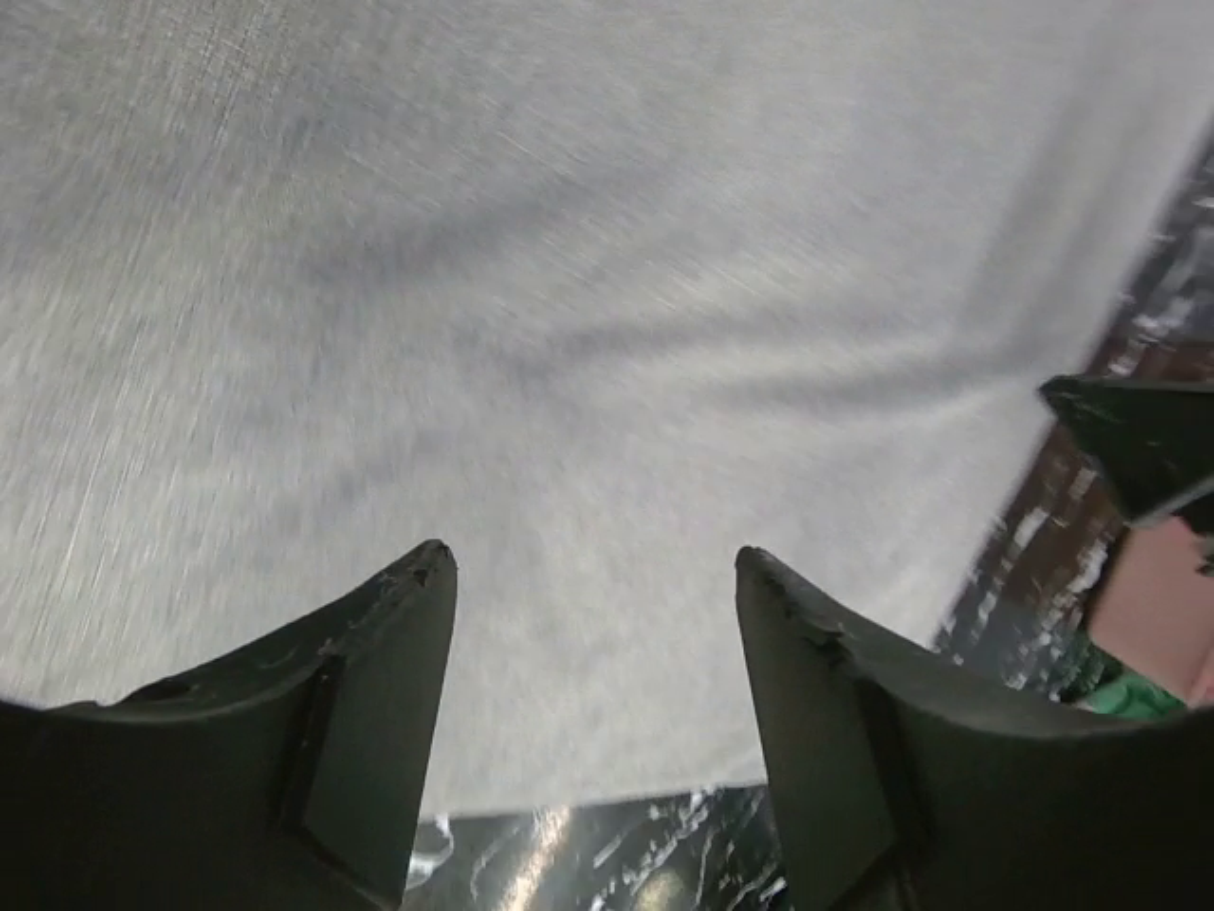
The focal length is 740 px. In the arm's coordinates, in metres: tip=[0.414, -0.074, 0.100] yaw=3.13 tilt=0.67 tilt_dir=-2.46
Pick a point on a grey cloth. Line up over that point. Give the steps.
Grey cloth: pixel (604, 295)
Where the gripper would land: (435, 400)
Error right in the picture ≈ 0.060 m
Error up in the picture ≈ 0.025 m
Picture right, in the arm's axes = (cos(yaw), sin(yaw)) = (cos(3.13), sin(3.13)) = (-1.000, 0.012)
Picture up, in the arm's axes = (-sin(yaw), cos(yaw)) = (-0.012, -1.000)
Move = error right × picture right + error up × picture up = 0.060 × (-1.000, 0.012) + 0.025 × (-0.012, -1.000) = (-0.060, -0.024) m
New position = tip + move = (0.414, -0.074) + (-0.060, -0.024) = (0.354, -0.098) m
Length of the move = √((-0.060)² + (-0.024)²) = 0.065 m
Lined up to begin with (within 0.02 m)? 0.065 ≥ 0.02, so no
